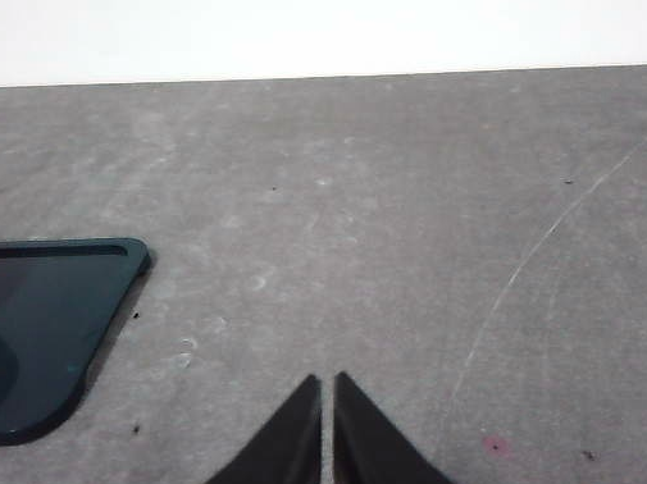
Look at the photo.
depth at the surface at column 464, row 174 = 455 millimeters.
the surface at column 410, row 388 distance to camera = 271 millimeters.
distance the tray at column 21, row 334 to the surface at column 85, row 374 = 58 millimeters.
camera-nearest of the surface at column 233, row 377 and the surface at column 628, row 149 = The surface at column 233, row 377.
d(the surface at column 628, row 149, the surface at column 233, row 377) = 381 millimeters.
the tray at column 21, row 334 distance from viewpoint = 315 millimeters.
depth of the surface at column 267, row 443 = 91 millimeters.
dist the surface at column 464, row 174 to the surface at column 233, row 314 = 227 millimeters.
